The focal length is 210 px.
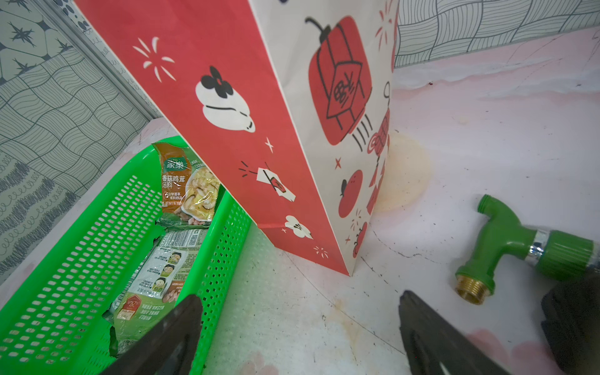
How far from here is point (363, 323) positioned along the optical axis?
0.21 meters

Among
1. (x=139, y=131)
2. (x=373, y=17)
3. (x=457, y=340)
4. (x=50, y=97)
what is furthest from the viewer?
(x=139, y=131)

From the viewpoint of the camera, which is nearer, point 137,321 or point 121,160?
point 137,321

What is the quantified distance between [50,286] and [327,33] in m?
0.42

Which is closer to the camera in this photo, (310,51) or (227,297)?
(310,51)

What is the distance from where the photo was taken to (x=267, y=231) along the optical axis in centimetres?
25.3

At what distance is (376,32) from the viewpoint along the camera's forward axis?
0.429ft

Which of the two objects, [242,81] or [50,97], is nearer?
[242,81]

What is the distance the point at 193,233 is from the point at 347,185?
26.3 cm

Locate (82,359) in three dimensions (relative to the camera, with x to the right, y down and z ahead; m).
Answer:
(-0.285, 0.218, 0.277)

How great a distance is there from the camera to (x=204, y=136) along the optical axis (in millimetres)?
151

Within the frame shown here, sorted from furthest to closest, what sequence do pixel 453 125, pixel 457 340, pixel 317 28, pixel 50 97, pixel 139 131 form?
pixel 139 131 > pixel 50 97 > pixel 453 125 > pixel 317 28 > pixel 457 340

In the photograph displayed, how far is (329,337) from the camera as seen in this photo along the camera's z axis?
211mm

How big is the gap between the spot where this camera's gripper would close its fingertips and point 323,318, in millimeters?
154

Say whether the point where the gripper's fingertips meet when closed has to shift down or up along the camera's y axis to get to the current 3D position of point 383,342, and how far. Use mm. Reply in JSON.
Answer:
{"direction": "down", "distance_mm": 87}

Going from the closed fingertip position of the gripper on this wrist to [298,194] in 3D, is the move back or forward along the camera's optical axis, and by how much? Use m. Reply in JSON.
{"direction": "forward", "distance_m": 0.060}

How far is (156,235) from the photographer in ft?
1.23

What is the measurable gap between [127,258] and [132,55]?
0.34m

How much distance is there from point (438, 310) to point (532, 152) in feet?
0.71

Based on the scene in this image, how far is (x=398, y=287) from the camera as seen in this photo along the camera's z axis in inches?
8.51

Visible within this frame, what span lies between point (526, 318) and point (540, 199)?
121 millimetres

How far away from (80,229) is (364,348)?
0.40 m

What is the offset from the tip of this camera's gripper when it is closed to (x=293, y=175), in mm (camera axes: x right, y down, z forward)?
(-3, -56, 42)

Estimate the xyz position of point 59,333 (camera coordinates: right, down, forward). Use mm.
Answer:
(-304, 179, 268)

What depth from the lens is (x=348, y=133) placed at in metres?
0.14

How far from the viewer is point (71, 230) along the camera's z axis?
0.29m

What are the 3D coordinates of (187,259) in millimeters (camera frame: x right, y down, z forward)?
(-157, 101, 299)
